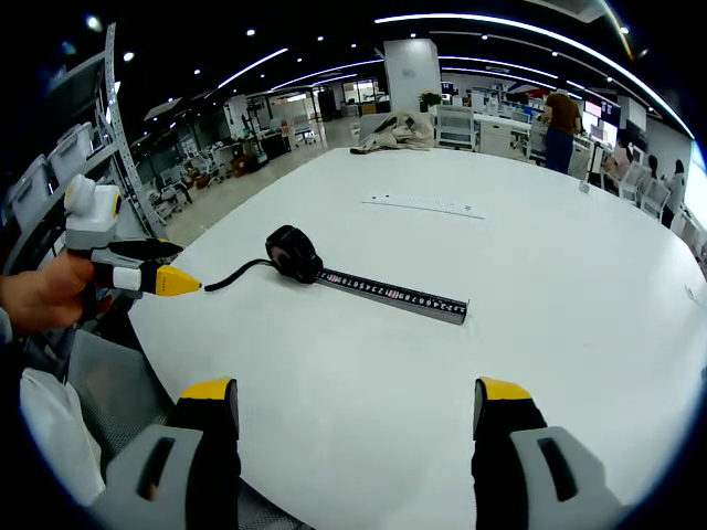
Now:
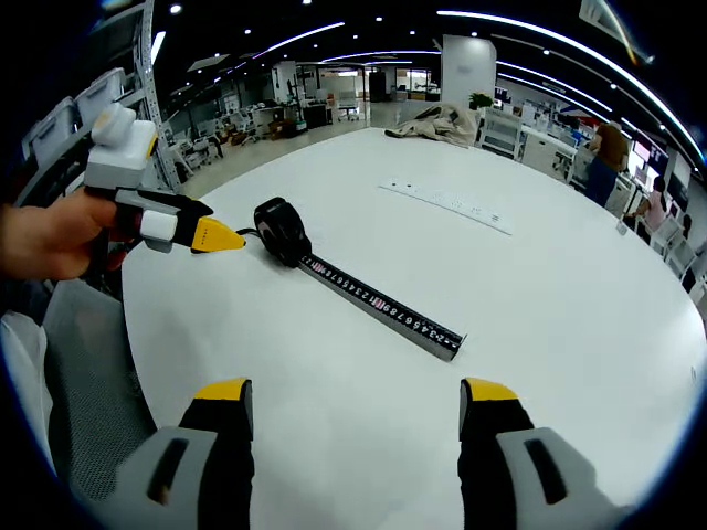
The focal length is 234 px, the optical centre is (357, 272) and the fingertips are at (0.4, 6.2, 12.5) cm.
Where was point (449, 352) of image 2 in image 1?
[459, 317]
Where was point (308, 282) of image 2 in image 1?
[329, 292]
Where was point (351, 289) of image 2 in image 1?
[368, 289]
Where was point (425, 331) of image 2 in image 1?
[437, 306]
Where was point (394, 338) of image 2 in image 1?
[412, 318]
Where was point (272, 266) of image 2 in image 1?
[291, 286]
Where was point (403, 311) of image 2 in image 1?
[415, 295]
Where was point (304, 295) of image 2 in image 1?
[328, 303]
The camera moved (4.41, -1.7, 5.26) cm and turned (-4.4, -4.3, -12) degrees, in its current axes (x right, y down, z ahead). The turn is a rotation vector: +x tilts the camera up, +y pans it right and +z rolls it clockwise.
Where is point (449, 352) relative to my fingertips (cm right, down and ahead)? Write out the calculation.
Same point in image 1: (459, 317)
Lens distortion: small
With the camera's turn undone = (459, 317) rotated by (4.4, 4.3, 12) degrees = (469, 322)
Shift in y = 322 - 352 = -30 px
Pixels from centre = 322 - 272 = 50 px
Depth = (focal length * move down - pixels from centre * move ahead) / shift = (234 * (-1.7) - 50 * 5.26) / (-30) = (-397.8 - 263) / (-30) = -660.8 / (-30) = 22.0 cm
Right of the camera ~ 9.5 cm
Down from the camera ~ 8.3 cm
From the fingertips = (right, down, depth) - fingertips = (9.5, 8.3, 22.0) - (0.4, 6.2, 12.5) = (9.1, 2.1, 9.5) cm
If I closed now, would that point be between the fingertips? no
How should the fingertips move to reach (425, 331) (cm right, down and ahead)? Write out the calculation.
Same point in image 1: (437, 306)
Lens distortion: small
With the camera's turn undone = (437, 306) rotated by (4.4, 4.3, 12) degrees = (449, 307)
Shift in x = 449 - 425 = 24 px
Pixels from centre = 449 - 357 = 92 px
Depth = (focal length * move right - pixels from centre * move ahead) / shift = (234 * 4.41 - 92 * 5.26) / 24 = (1031.94 - 483.92) / 24 = 548.02 / 24 = 22.8 cm
Right of the camera ~ 7.0 cm
Down from the camera ~ 6.1 cm
From the fingertips = (right, down, depth) - fingertips = (7.0, 6.1, 22.8) - (0.4, 6.2, 12.5) = (6.6, -0.1, 10.3) cm
If I closed now, would that point be between the fingertips? no
